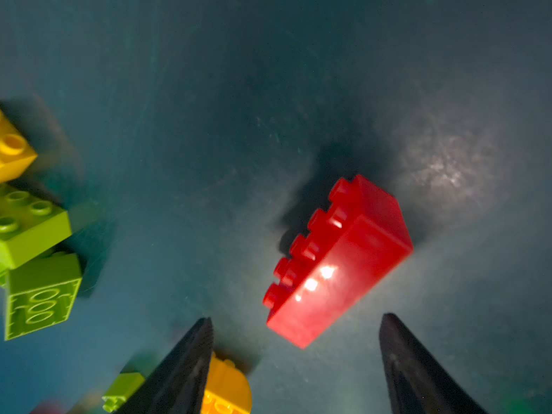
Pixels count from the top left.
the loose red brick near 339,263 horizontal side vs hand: right
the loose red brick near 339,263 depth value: 7.6 cm
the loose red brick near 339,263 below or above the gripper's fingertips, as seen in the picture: above
